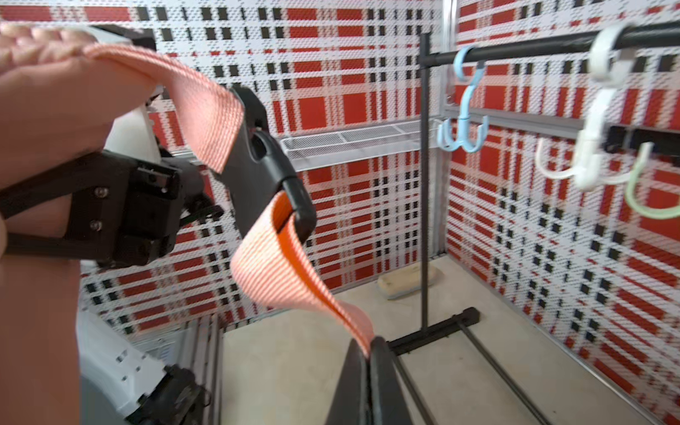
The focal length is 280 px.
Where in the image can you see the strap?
(289,272)

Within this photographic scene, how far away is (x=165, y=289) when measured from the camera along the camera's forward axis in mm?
754

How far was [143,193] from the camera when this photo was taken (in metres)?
0.21

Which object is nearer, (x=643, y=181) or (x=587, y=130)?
(x=587, y=130)

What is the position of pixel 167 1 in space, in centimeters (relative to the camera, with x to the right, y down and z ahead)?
(-33.0, -37.9, 54.4)

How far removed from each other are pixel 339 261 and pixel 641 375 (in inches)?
27.98

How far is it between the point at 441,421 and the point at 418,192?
22.88 inches

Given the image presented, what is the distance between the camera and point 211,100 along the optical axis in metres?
0.12

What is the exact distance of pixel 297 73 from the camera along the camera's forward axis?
659mm

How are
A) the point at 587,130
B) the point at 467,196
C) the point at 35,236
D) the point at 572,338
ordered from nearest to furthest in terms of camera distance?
1. the point at 35,236
2. the point at 587,130
3. the point at 572,338
4. the point at 467,196

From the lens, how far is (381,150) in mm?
708

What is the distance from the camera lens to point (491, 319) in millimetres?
701

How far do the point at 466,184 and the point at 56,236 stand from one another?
850mm

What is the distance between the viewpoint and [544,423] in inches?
19.05

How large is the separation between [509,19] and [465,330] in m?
0.67

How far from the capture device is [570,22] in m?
0.46

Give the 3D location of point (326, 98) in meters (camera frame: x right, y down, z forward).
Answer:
(-0.032, -0.271, 0.702)

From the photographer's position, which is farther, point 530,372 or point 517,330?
point 517,330
